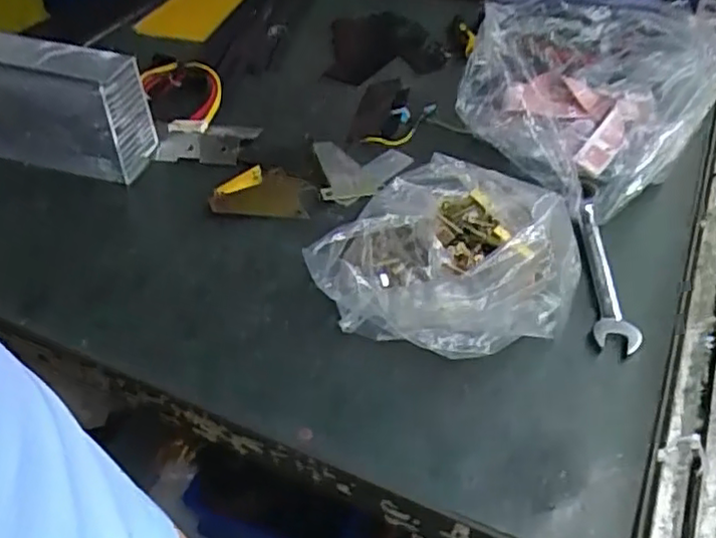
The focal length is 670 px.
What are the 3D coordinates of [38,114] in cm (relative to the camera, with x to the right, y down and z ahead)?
(-31.5, -15.3, 65.1)

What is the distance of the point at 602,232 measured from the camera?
0.60 m

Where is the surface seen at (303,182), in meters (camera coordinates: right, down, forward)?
(-0.054, -0.086, 0.668)

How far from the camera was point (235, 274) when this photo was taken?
0.60 metres

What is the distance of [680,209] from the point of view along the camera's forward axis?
2.003 feet

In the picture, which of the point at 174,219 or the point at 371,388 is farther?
the point at 174,219

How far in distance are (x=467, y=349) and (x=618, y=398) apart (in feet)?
0.37

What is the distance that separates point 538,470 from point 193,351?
292mm

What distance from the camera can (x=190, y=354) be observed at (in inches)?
21.77

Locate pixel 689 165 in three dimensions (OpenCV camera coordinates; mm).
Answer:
(312, -97, 659)

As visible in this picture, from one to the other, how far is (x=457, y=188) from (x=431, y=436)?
22.4 cm

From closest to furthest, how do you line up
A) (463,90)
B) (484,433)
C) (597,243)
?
(484,433) < (597,243) < (463,90)

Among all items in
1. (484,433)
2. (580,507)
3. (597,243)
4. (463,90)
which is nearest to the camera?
(580,507)

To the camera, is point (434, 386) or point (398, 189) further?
point (398, 189)

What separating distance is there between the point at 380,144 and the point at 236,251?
0.20m

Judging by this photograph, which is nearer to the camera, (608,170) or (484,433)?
(484,433)

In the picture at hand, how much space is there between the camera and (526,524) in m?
0.41

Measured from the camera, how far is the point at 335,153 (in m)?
0.69

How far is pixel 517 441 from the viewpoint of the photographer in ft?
1.48

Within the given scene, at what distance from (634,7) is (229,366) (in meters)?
0.48

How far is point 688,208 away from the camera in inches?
24.04

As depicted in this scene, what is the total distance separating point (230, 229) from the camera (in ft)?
2.04

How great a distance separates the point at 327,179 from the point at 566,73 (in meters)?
0.25
